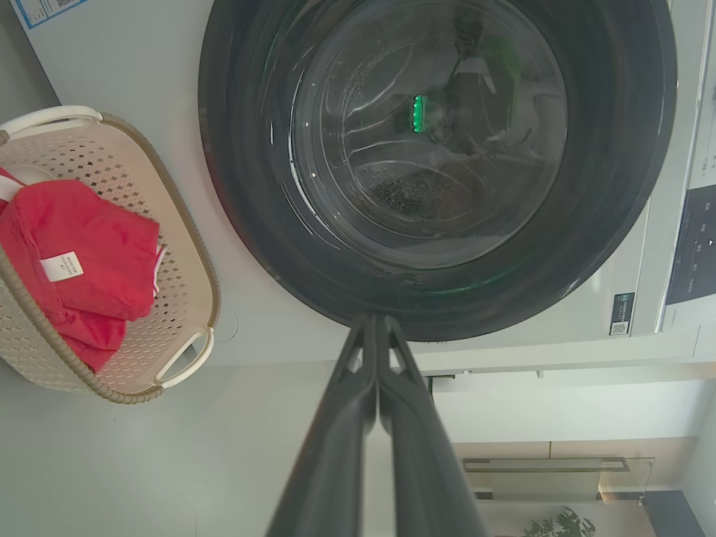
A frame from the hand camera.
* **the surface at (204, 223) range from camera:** 51 cm
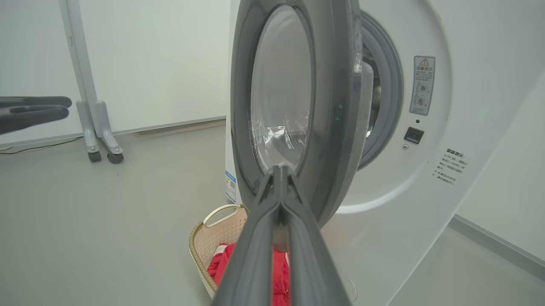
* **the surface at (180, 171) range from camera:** 107 cm
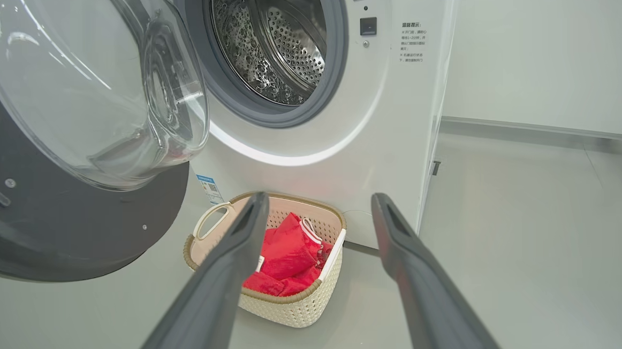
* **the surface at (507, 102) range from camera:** 89 cm
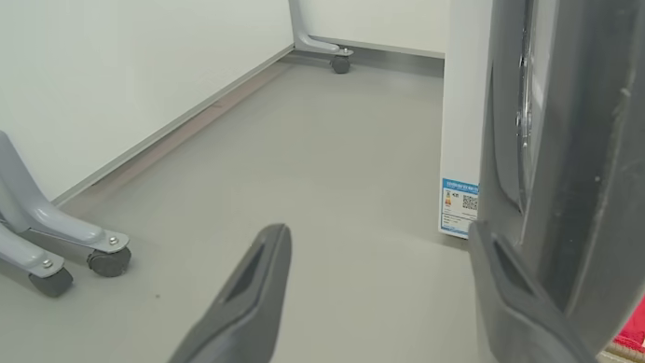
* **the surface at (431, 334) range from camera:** 60 cm
